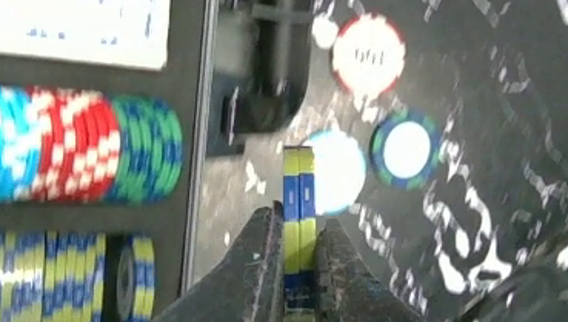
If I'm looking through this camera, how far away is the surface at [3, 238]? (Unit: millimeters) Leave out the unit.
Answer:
238
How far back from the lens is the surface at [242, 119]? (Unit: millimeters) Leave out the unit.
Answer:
277
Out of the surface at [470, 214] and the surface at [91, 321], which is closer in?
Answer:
surface at [91, 321]
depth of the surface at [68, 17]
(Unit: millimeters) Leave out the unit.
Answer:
233
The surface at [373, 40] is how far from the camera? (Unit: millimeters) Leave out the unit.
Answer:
334
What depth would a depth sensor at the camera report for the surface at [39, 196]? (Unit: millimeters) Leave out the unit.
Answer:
240
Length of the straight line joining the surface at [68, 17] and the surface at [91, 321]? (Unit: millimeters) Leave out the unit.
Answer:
108
